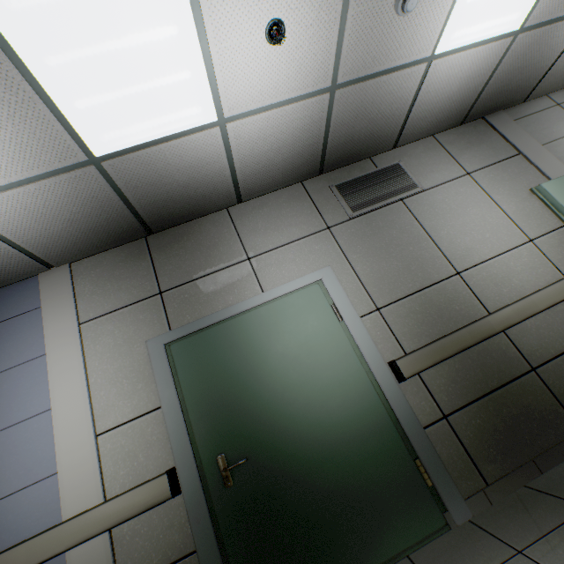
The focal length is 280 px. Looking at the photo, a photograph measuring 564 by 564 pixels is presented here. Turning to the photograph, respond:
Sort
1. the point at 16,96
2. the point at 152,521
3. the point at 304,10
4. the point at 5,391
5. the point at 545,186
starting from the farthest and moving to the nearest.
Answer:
the point at 545,186 → the point at 5,391 → the point at 152,521 → the point at 304,10 → the point at 16,96

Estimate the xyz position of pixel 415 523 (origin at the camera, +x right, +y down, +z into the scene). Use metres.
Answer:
(0.95, 1.71, 2.00)

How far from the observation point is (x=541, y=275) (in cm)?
277

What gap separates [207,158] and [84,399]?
2292 millimetres

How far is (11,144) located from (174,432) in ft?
7.51

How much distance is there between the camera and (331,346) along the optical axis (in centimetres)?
250

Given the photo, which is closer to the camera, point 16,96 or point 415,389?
point 16,96

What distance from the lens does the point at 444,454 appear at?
85.6 inches

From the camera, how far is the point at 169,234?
3018 millimetres

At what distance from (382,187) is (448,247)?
3.18ft

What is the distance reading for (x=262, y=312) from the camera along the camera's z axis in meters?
2.64

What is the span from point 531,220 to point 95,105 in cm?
409

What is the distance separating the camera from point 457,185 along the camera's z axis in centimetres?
323

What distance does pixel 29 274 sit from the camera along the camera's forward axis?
2773 mm

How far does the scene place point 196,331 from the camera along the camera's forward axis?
102 inches

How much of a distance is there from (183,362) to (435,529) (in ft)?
7.39

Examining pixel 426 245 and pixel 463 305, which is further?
pixel 426 245

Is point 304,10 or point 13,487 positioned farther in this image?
point 13,487

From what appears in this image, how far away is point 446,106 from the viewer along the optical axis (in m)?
3.18

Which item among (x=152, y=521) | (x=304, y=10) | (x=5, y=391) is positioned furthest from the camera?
(x=5, y=391)

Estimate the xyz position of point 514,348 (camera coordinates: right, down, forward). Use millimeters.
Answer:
(2049, 587, 2488)

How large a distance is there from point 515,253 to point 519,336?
88 cm

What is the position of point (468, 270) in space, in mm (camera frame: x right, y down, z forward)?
(1852, -118, 2803)
